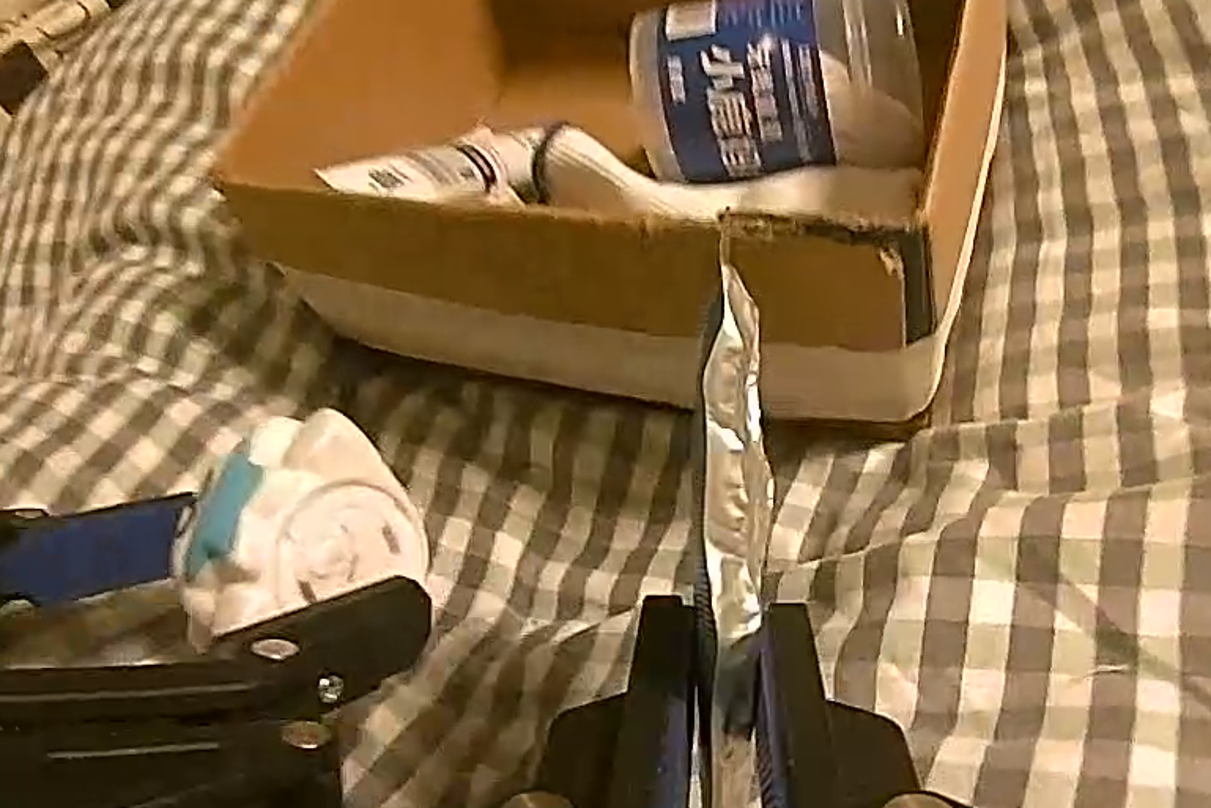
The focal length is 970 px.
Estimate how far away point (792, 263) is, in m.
0.22
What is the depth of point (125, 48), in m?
0.41
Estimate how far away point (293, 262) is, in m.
0.29
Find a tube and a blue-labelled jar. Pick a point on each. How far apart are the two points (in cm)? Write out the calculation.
Tube: pixel (440, 167), depth ≈ 31.0 cm
Blue-labelled jar: pixel (778, 77), depth ≈ 28.5 cm
Difference across the image ≈ 11.3 cm
Depth difference = 31.0 - 28.5 = 2.5 cm
Total distance = sqrt(difference across the image^2 + depth difference^2) = sqrt(11.3^2 + 2.5^2) = 11.6 cm
